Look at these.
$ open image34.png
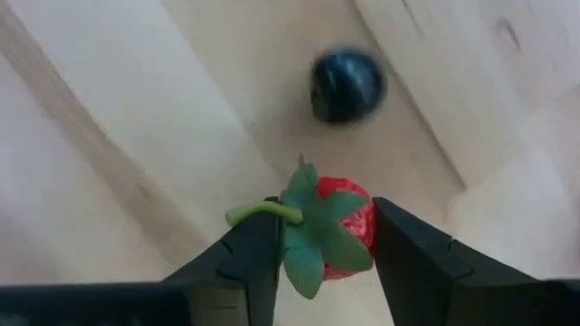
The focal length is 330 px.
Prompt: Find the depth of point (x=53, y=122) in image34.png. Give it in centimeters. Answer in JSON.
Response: {"estimate_cm": 12.2}

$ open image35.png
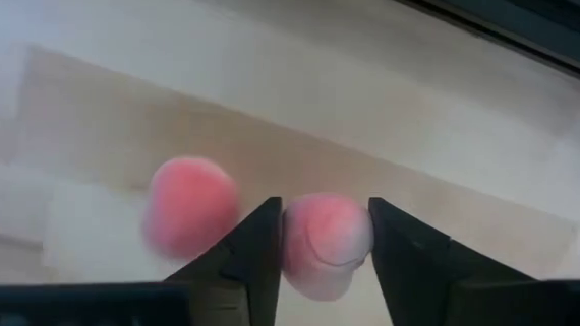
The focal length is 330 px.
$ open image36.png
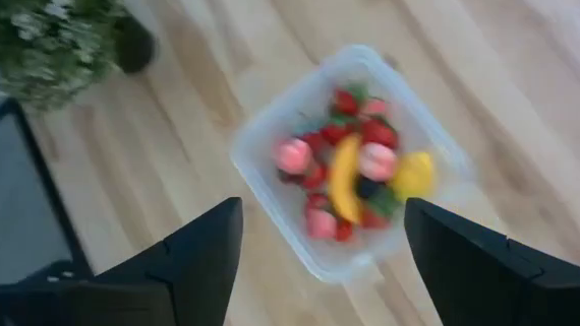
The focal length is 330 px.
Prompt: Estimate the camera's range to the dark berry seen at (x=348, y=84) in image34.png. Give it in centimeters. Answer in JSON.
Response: {"estimate_cm": 9.8}

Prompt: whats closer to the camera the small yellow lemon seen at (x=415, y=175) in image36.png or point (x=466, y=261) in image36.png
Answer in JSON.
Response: {"estimate": "point (x=466, y=261) in image36.png"}

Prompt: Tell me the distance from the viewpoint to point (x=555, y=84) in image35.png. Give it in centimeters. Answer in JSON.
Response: {"estimate_cm": 12.6}

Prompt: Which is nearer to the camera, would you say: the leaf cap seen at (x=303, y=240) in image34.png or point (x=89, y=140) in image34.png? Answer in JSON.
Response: {"estimate": "leaf cap seen at (x=303, y=240) in image34.png"}

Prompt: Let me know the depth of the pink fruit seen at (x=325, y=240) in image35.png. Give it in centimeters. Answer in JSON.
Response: {"estimate_cm": 9.3}

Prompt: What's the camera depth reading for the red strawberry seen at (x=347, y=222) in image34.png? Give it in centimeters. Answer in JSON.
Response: {"estimate_cm": 8.8}

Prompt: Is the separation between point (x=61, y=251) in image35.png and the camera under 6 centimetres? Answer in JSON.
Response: {"estimate": false}

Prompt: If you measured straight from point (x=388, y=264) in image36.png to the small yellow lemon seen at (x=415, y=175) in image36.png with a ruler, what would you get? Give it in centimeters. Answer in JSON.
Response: {"estimate_cm": 10.1}

